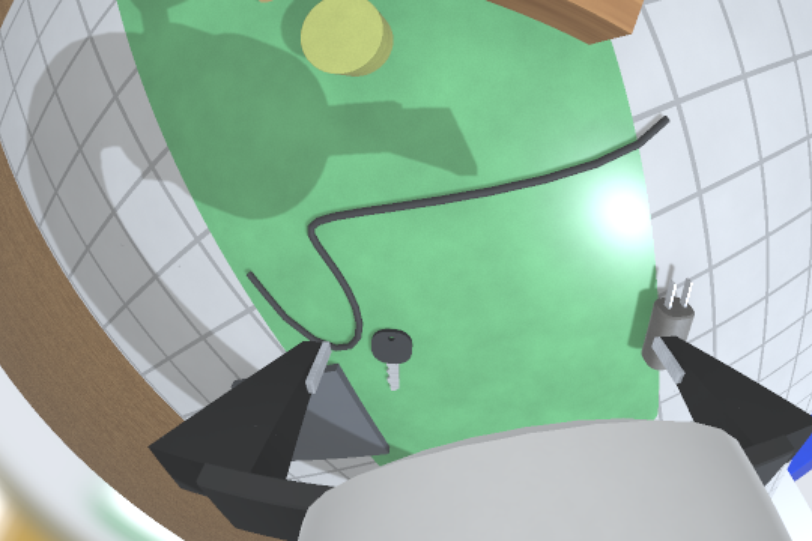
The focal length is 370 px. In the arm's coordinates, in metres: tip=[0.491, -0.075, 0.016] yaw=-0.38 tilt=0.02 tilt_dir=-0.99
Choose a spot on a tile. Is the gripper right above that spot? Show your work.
Tile: at (336, 423)
Going straight down, the gripper lands at: (476, 232)
Offset right in the image ≈ -0.099 m
Offset up in the image ≈ -0.148 m
Image right, in the arm's axes = (cos(yaw), sin(yaw)) = (cos(-0.38), sin(-0.38)) = (0.929, -0.371)
Image up, in the arm's axes = (-sin(yaw), cos(yaw)) = (0.371, 0.929)
Move = offset right × image right + offset up × image up = -0.099 × (0.929, -0.371) + (-0.148) × (0.371, 0.929) = (-0.147, -0.101) m
New position = tip + move = (0.491, -0.075) + (-0.147, -0.101) = (0.344, -0.176) m
Distance to move = √((-0.147)² + (-0.101)²) = 0.178 m
Lined up (within 0.02 m)? 0.178 ≥ 0.02, so no
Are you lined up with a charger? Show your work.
Charger: at (668, 320)
Going straight down, the gripper lands at: (476, 232)
Offset right in the image ≈ 0.120 m
Offset up in the image ≈ -0.046 m
Image right, in the arm's axes = (cos(yaw), sin(yaw)) = (cos(-0.38), sin(-0.38)) = (0.929, -0.371)
Image up, in the arm's axes = (-sin(yaw), cos(yaw)) = (0.371, 0.929)
Move = offset right × image right + offset up × image up = 0.120 × (0.929, -0.371) + (-0.046) × (0.371, 0.929) = (0.094, -0.087) m
New position = tip + move = (0.491, -0.075) + (0.094, -0.087) = (0.585, -0.162) m
Distance to move = √(0.094² + (-0.087)²) = 0.128 m
Lined up (within 0.02 m)? 0.128 ≥ 0.02, so no
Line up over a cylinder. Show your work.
Cylinder: at (346, 38)
Going straight down, the gripper lands at: (476, 232)
Offset right in the image ≈ -0.055 m
Offset up in the image ≈ 0.098 m
Image right, in the arm's axes = (cos(yaw), sin(yaw)) = (cos(-0.38), sin(-0.38)) = (0.929, -0.371)
Image up, in the arm's axes = (-sin(yaw), cos(yaw)) = (0.371, 0.929)
Move = offset right × image right + offset up × image up = -0.055 × (0.929, -0.371) + 0.098 × (0.371, 0.929) = (-0.015, 0.111) m
New position = tip + move = (0.491, -0.075) + (-0.015, 0.111) = (0.476, 0.036) m
Distance to move = √((-0.015)² + 0.111²) = 0.112 m
Lined up before moving (within 0.02 m)? 0.112 ≥ 0.02, so no
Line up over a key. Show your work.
Key: at (391, 352)
Going straight down, the gripper lands at: (476, 232)
Offset right in the image ≈ -0.050 m
Offset up in the image ≈ -0.079 m
Image right, in the arm's axes = (cos(yaw), sin(yaw)) = (cos(-0.38), sin(-0.38)) = (0.929, -0.371)
Image up, in the arm's axes = (-sin(yaw), cos(yaw)) = (0.371, 0.929)
Move = offset right × image right + offset up × image up = -0.050 × (0.929, -0.371) + (-0.079) × (0.371, 0.929) = (-0.076, -0.055) m
New position = tip + move = (0.491, -0.075) + (-0.076, -0.055) = (0.415, -0.130) m
Distance to move = √((-0.076)² + (-0.055)²) = 0.094 m
Lined up before moving (within 0.02 m)? 0.094 ≥ 0.02, so no
